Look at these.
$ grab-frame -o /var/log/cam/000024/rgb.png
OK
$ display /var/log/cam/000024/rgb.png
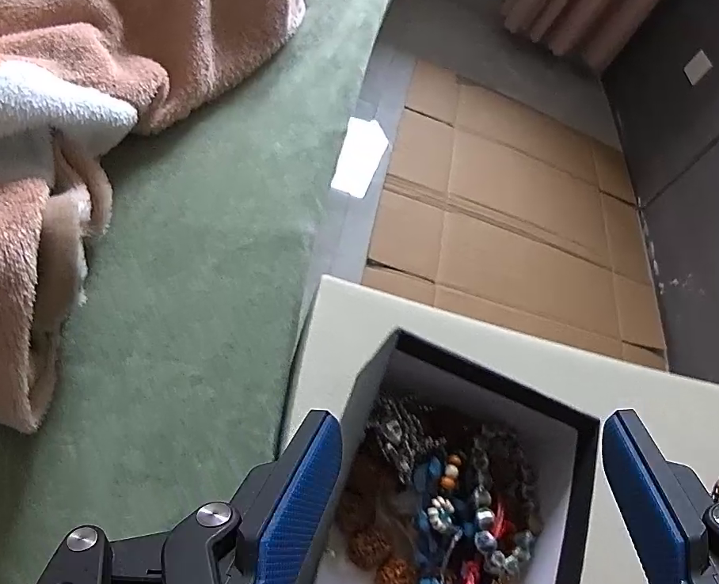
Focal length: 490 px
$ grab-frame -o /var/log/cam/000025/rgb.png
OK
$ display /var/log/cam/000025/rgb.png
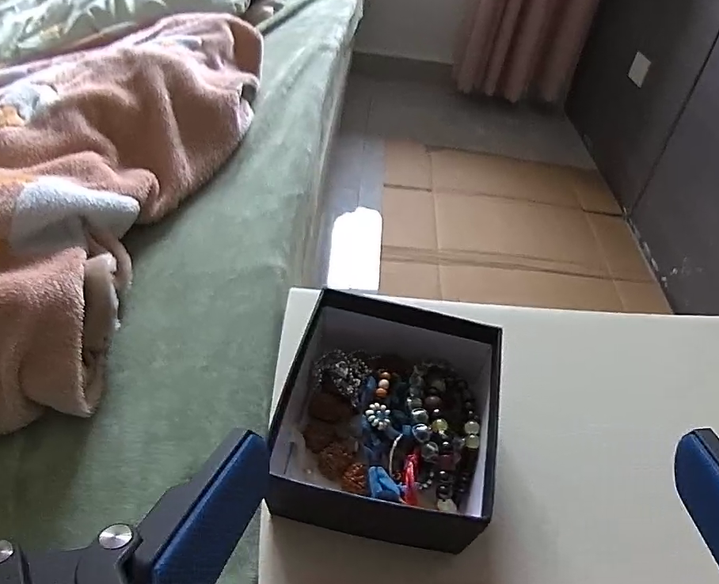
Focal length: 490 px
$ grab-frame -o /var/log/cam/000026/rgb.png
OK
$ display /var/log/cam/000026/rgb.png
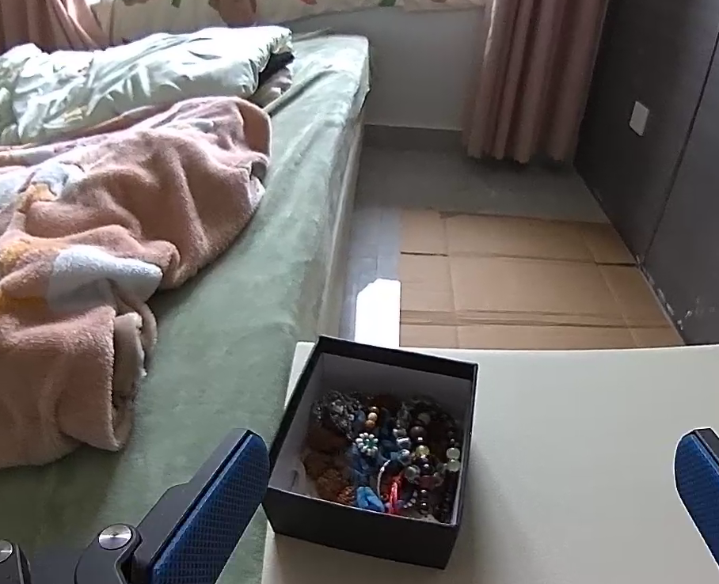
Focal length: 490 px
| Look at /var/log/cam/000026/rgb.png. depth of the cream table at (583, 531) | 25.4 cm. |
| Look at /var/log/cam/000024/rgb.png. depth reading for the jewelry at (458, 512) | 18.0 cm. |
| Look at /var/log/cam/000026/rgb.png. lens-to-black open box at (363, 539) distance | 23.6 cm. |
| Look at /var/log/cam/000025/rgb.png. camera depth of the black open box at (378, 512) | 19.8 cm. |
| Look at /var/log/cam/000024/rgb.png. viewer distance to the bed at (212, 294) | 23.9 cm. |
